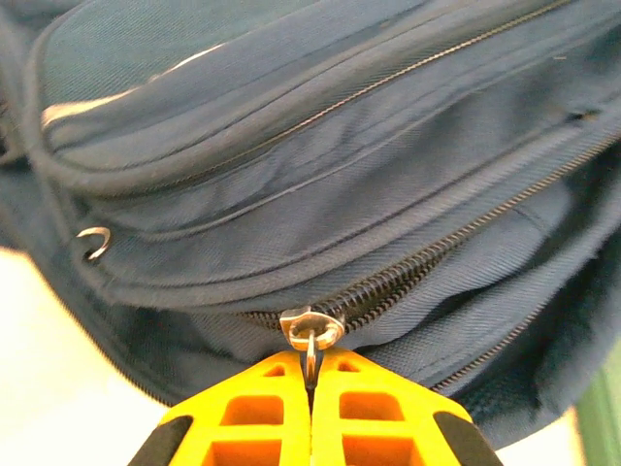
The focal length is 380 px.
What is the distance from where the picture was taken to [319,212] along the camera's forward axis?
85 millimetres

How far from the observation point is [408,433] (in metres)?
0.058

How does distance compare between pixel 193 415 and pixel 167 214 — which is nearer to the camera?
pixel 193 415

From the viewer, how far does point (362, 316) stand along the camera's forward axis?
8.7 cm

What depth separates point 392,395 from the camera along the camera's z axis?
0.070 m

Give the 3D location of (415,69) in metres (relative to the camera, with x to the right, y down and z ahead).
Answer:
(0.025, -0.038, 0.088)

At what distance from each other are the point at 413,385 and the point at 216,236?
2.13 inches

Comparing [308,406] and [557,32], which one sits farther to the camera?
[557,32]

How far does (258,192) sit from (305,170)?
0.48 inches

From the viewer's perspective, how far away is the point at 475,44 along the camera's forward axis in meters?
0.090

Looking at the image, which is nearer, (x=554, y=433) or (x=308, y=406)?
(x=308, y=406)

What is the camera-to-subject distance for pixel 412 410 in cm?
6.4

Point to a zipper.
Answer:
(456, 243)

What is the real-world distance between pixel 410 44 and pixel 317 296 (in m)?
0.062

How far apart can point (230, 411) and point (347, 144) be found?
0.060 m

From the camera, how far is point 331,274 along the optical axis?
8.3cm

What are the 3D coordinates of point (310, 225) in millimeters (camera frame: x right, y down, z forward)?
(1, -2, 84)

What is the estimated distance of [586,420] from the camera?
0.212 meters
